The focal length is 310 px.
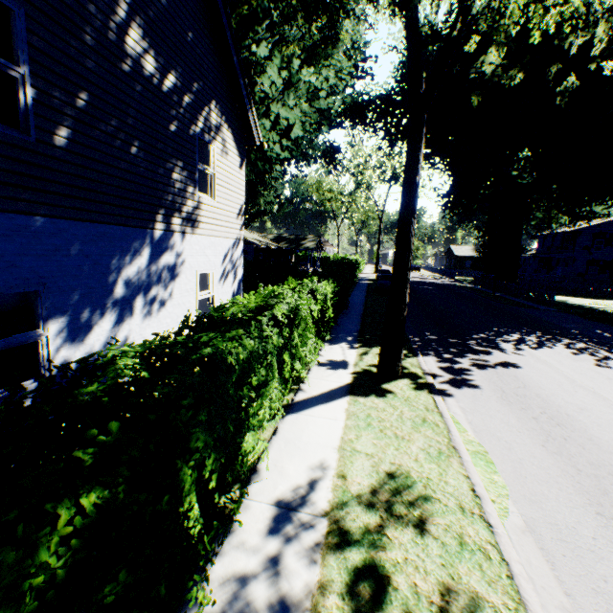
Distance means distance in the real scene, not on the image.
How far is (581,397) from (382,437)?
6250 mm

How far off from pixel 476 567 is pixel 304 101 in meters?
20.0

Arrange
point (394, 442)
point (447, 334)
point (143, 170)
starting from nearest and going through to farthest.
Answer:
point (394, 442), point (143, 170), point (447, 334)

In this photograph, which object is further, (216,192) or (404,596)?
(216,192)

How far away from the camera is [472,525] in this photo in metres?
3.73

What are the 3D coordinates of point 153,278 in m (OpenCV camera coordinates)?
(-3.36, -0.62, 6.73)

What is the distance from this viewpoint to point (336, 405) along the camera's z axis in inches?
255

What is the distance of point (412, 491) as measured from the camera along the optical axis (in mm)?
4203

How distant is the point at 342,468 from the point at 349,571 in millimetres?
1495

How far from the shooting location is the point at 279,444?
505cm

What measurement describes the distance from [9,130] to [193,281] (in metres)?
4.72

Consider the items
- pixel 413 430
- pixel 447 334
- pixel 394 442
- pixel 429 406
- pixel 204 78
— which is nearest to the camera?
pixel 394 442

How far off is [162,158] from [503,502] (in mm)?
8676

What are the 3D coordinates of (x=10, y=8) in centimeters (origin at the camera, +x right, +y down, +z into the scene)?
(-365, -368, 378)

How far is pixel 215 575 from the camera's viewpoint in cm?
299

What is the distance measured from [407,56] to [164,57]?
18.3 ft

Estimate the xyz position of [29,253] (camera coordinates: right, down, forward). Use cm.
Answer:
(-384, -74, 425)

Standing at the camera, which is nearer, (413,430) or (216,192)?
(413,430)

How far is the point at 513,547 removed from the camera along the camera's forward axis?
3.61 m

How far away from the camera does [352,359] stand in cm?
935

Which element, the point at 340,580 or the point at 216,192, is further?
the point at 216,192

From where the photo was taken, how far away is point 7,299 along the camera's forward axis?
12742 millimetres

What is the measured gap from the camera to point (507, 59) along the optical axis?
23781 mm
